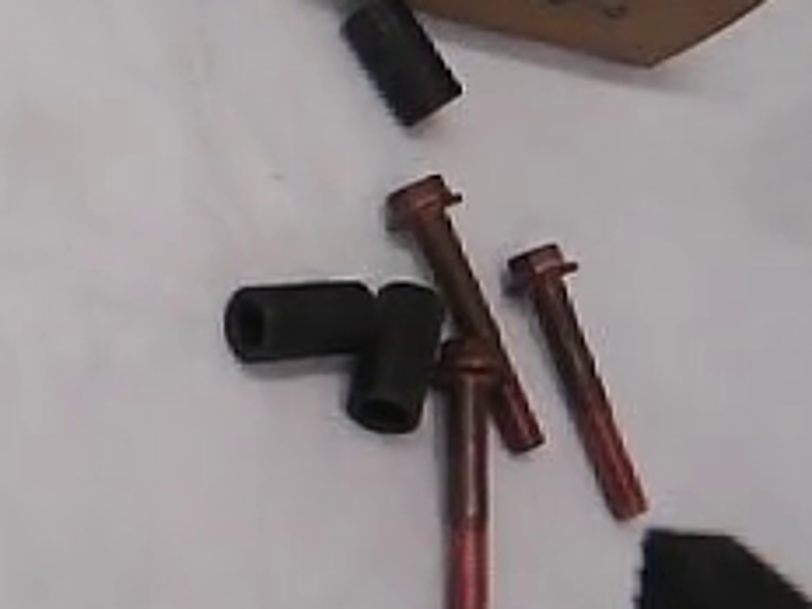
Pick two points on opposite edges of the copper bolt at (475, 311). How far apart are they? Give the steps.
Actual size ≈ 7.1 cm
Endpoints: (410, 187), (542, 438)
Size in pixels = √((542 - 410)² + (438 - 187)²) = 284 px
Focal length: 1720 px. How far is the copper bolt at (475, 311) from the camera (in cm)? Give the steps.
Distance from the camera = focal length · actual size / size in pixels = 1720 · 7.1 / 284 = 43.0 cm
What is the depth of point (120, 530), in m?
0.360
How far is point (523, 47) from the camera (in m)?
0.507
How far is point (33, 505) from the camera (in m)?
0.350
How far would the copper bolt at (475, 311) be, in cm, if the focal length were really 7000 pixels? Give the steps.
Distance from the camera = focal length · actual size / size in pixels = 7000 · 7.1 / 284 = 175.0 cm
